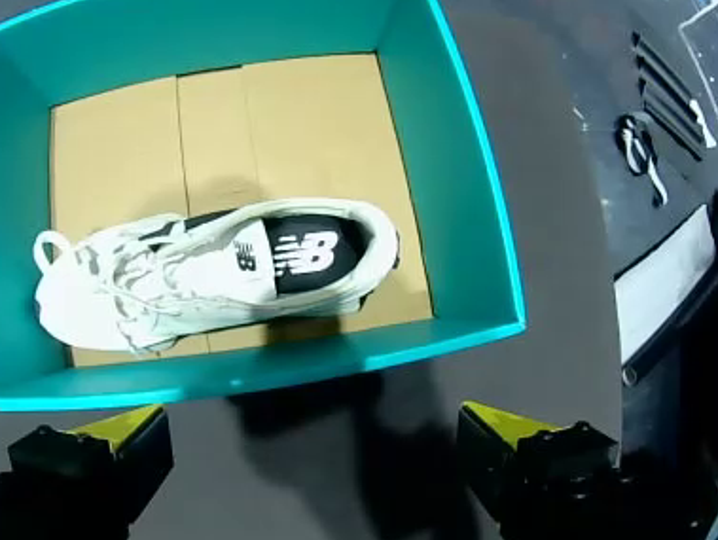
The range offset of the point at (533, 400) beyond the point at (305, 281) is 0.101 m.
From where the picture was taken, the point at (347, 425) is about 0.356 m away.
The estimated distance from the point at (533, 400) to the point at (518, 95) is 0.362 m.
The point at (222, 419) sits 0.330 m from the camera.
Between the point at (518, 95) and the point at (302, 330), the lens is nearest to the point at (302, 330).
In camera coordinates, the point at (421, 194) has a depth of 0.363 m.
